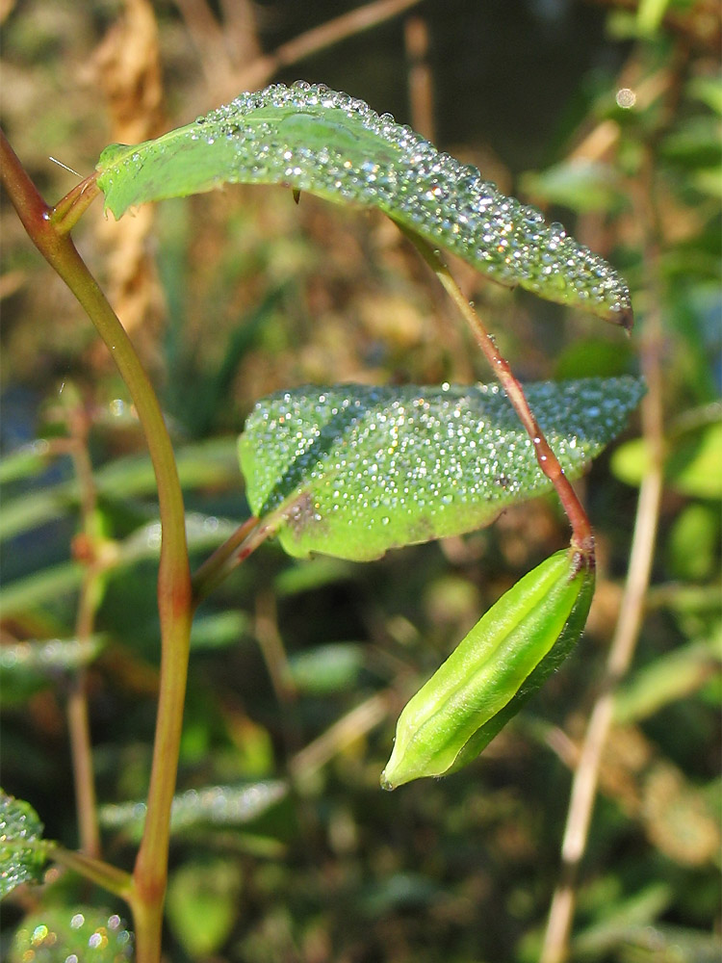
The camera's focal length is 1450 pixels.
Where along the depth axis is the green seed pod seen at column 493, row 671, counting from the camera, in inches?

3.9 inches

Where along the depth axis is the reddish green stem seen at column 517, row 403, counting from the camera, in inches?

3.9 inches

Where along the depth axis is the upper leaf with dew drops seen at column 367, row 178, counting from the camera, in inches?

3.5 inches

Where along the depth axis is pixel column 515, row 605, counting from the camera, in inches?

3.9 inches

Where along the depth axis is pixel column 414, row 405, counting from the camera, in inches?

4.8 inches

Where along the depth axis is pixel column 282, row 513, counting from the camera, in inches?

4.6 inches

